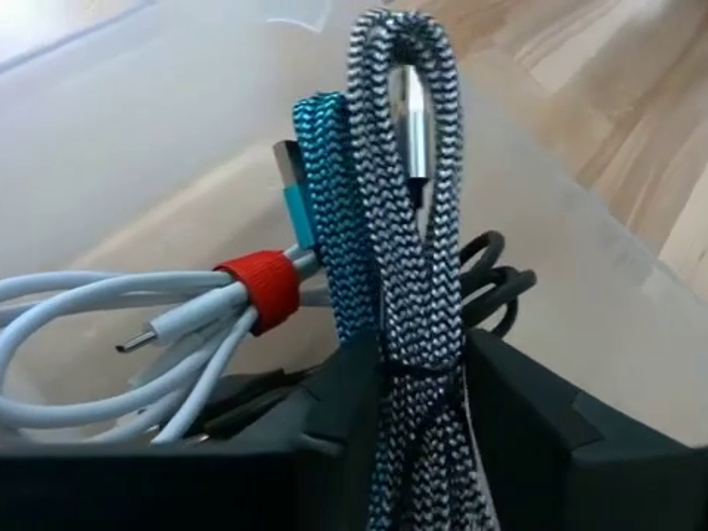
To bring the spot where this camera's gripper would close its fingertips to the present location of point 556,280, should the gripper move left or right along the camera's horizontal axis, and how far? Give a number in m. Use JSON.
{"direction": "right", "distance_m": 0.066}

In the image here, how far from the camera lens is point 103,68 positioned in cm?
17.7

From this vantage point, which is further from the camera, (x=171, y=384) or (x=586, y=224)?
(x=586, y=224)

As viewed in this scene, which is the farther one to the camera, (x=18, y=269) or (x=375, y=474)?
(x=18, y=269)

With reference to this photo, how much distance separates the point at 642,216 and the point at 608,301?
0.057 metres

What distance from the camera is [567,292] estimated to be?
0.630ft

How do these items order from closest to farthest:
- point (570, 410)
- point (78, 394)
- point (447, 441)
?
point (570, 410), point (447, 441), point (78, 394)

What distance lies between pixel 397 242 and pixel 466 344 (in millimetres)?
27

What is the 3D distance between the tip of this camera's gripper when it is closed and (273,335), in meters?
0.064

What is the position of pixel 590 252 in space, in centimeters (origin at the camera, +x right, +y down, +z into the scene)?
(10.5, -0.6, 20.4)

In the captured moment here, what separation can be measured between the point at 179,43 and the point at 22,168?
0.075m

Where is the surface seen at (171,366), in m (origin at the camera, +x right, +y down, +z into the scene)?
(-0.039, 0.022, 0.107)

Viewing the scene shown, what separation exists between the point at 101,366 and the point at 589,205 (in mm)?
203

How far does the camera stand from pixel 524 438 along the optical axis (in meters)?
0.070

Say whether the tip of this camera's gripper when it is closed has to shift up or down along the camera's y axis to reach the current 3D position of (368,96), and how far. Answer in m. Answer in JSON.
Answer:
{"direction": "up", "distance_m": 0.054}

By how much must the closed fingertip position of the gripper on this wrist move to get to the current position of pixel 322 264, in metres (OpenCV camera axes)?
(-0.026, -0.020, 0.005)

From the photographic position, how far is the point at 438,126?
0.324 ft

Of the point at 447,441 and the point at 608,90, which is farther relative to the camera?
the point at 608,90

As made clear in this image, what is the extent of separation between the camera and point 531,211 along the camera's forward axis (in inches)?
8.02

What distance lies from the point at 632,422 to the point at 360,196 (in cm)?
6.5

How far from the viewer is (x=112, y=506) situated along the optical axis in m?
0.037

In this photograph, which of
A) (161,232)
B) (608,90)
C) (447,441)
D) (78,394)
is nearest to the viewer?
(447,441)

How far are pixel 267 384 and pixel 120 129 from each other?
0.102m

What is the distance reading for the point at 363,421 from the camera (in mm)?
75

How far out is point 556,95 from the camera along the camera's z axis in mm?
239

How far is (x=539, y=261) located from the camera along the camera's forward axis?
19.4 centimetres

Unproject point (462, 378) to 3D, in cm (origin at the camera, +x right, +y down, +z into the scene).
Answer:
(2.2, 2.3, 9.5)
